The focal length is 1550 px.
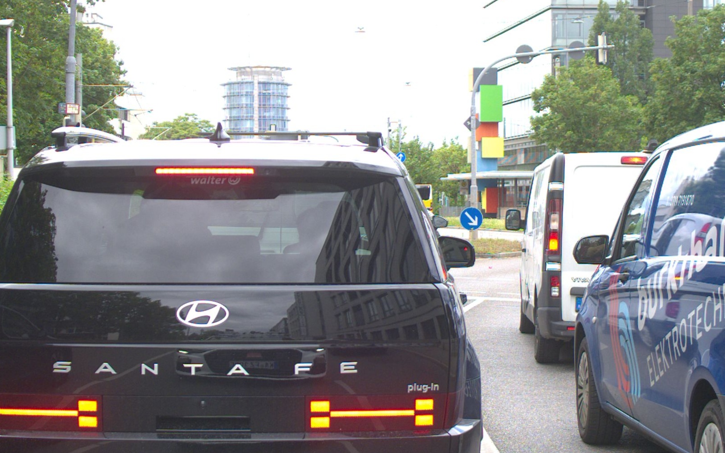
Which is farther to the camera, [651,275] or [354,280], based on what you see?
[651,275]

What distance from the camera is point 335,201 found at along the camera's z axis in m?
4.95

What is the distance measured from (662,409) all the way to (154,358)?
3443 mm

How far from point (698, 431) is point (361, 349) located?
8.38ft

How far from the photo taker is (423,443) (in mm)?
4979

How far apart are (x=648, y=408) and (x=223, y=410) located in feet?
11.7

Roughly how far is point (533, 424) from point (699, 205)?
3.51 metres

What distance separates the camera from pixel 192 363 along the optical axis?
4662 millimetres

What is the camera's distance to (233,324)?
15.7 ft

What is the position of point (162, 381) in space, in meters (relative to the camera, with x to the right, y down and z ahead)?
(-0.63, 0.48, 4.84)

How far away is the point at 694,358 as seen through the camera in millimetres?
6843

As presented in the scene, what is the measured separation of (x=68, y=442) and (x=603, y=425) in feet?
16.5

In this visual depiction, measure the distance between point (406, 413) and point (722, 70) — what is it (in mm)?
62201

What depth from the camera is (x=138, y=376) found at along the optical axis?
4.88 meters

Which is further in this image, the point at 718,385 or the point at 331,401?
the point at 718,385

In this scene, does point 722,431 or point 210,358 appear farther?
point 722,431

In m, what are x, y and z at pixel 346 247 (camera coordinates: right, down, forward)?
(-0.05, 0.07, 5.01)

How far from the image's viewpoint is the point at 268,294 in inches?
193

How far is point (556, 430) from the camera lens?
1024cm

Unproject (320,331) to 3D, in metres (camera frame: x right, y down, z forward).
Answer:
(-0.13, 0.34, 4.95)

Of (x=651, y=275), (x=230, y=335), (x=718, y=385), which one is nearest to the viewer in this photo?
(x=230, y=335)

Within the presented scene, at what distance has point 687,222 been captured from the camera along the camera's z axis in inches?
291

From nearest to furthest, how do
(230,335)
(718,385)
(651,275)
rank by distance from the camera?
(230,335)
(718,385)
(651,275)
